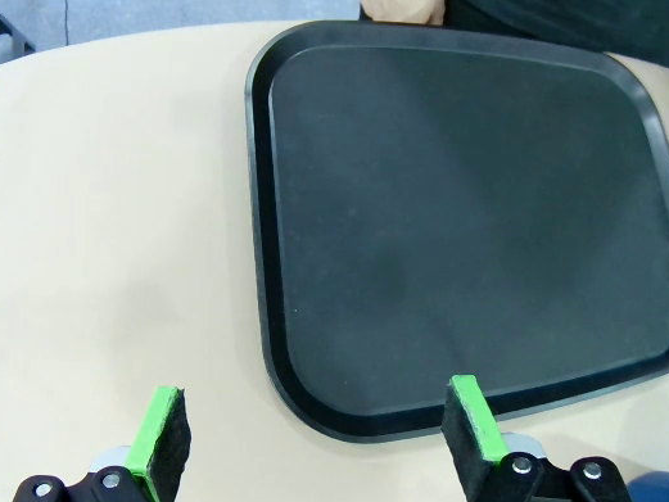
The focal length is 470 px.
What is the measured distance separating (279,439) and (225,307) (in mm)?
80

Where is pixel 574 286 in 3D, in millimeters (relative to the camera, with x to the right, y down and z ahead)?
(165, 24, 289)

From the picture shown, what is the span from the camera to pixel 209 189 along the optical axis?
267mm

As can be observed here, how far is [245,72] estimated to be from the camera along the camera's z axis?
28.7cm

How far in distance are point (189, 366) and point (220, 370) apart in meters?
0.018

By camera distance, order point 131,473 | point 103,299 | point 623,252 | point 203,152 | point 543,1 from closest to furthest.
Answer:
point 131,473 < point 103,299 < point 203,152 < point 623,252 < point 543,1

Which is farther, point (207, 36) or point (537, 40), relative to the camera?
point (537, 40)

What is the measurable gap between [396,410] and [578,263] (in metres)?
0.162

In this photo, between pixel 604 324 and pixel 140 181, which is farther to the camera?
pixel 604 324

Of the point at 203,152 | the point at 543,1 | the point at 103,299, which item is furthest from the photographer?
the point at 543,1

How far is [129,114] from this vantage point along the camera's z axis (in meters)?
0.268

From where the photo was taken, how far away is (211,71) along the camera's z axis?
0.283 m

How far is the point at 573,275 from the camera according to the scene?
0.954 ft

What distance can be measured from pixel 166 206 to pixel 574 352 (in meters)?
0.278

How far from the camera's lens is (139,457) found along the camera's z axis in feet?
0.298

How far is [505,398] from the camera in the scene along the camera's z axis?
264mm

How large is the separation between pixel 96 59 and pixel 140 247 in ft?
0.464

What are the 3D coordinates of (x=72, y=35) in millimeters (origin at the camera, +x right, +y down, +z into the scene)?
(-792, -668, 1159)

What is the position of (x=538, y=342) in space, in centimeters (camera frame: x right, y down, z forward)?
(13.2, 5.8, 27.7)

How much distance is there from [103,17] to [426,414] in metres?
1.453

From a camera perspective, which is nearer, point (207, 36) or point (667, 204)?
point (207, 36)

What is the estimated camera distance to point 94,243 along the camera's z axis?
0.818 feet

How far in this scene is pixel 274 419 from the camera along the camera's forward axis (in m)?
0.246
